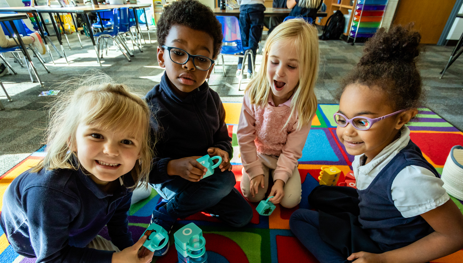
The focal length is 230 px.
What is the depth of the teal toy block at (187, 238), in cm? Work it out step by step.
Edge pixels: (174, 238), (204, 238)
True span ≈ 9.3 cm
Apparent span = 204 − 174 = 30 px
Distance = focal length × true span / apparent span = 230 × 9.3 / 30 = 71.3 cm
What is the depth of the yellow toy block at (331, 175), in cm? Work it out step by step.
Edge pixels: (318, 176), (339, 176)
True span ≈ 10.4 cm
Apparent span = 339 − 318 = 21 px
Distance = focal length × true span / apparent span = 230 × 10.4 / 21 = 113.9 cm
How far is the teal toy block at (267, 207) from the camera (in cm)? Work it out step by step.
Edge pixels: (256, 207), (275, 207)
True span ≈ 8.4 cm
Apparent span = 275 − 256 = 19 px
Distance = focal length × true span / apparent span = 230 × 8.4 / 19 = 101.7 cm
